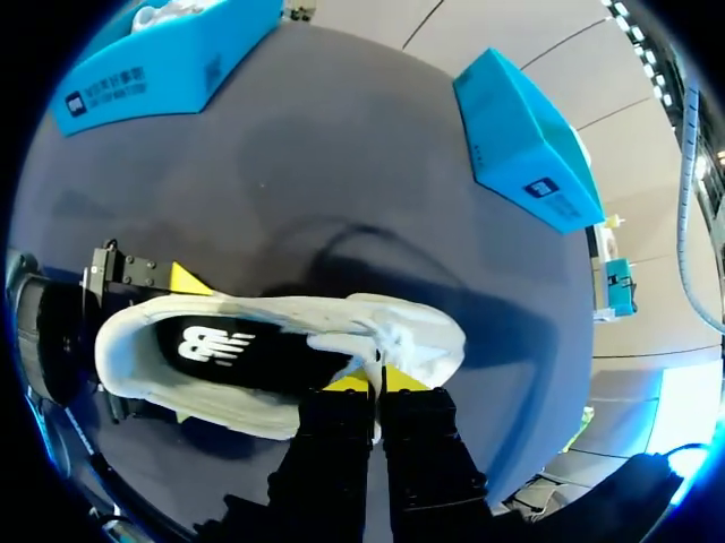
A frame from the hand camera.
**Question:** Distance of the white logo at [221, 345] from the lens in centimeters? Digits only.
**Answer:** 13

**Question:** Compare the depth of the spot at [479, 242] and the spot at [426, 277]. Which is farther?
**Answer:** spot at [479, 242]

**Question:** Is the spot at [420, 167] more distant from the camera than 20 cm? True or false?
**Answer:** True.

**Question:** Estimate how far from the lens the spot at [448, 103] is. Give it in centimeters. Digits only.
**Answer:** 36

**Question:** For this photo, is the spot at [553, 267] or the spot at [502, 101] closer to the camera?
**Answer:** spot at [502, 101]

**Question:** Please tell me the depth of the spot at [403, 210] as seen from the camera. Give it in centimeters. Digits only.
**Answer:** 27

